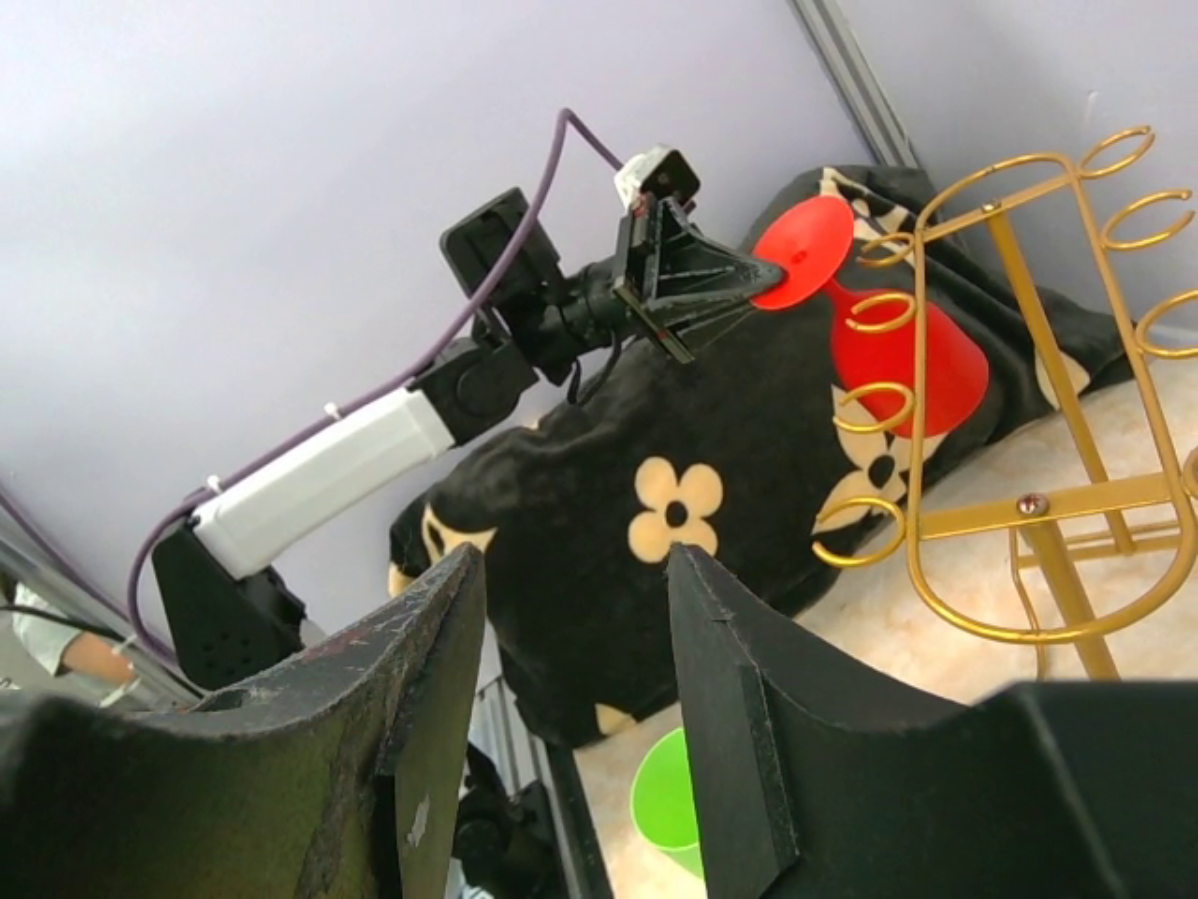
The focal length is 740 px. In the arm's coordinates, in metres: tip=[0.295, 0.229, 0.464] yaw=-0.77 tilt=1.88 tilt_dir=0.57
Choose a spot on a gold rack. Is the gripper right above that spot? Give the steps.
Gold rack: at (1030, 515)
Where the gripper would land: below the image
Offset right in the image ≈ 0.097 m
Offset up in the image ≈ 0.073 m
Image right, in the arm's axes = (cos(yaw), sin(yaw)) = (cos(-0.77), sin(-0.77)) = (0.718, -0.696)
Image up, in the arm's axes = (-sin(yaw), cos(yaw)) = (0.696, 0.718)
Move = offset right · image right + offset up · image up = 0.097 · (0.718, -0.696) + 0.073 · (0.696, 0.718) = (0.120, -0.015) m
Goal = tip + move = (0.295, 0.229) + (0.120, -0.015) = (0.415, 0.214) m
Length of the move = √(0.120² + (-0.015)²) = 0.121 m
Lined up (within 0.02 m)? 0.121 ≥ 0.02, so no
